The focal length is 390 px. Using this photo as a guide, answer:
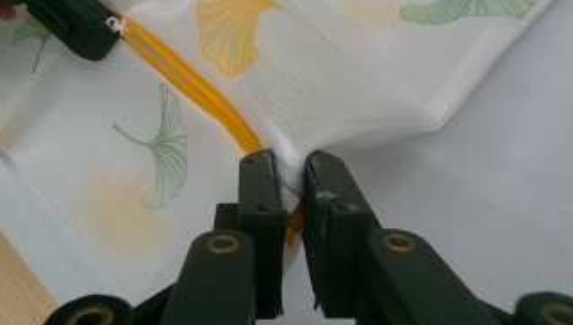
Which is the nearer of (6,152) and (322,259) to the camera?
(322,259)

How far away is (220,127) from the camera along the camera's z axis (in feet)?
0.573

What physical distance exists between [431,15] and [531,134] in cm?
7.2

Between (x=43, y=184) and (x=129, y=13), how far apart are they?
0.099 meters

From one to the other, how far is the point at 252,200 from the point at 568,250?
12.5 cm

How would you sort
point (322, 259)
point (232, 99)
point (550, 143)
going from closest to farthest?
point (322, 259), point (232, 99), point (550, 143)

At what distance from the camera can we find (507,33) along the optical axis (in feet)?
0.588

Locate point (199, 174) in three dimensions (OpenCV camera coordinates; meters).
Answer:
(-0.040, 0.005, 0.177)

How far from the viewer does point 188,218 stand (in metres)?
0.171

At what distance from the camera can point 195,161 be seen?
0.589ft

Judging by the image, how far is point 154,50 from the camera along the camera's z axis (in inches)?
6.80

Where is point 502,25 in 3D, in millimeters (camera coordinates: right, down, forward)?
(97, -62, 181)

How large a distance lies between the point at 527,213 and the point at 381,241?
0.348 ft

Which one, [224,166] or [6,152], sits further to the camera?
[6,152]

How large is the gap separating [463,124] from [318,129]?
0.080 m

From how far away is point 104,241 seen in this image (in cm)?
17.7

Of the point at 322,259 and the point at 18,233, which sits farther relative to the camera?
the point at 18,233

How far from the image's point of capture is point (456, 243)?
15.0 centimetres

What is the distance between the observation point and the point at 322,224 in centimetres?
8.2

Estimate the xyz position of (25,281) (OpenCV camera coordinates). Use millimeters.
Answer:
(-135, 62, 192)

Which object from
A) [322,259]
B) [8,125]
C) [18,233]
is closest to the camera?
[322,259]

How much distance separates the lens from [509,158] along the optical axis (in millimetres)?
159

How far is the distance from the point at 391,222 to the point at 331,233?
8.6 centimetres
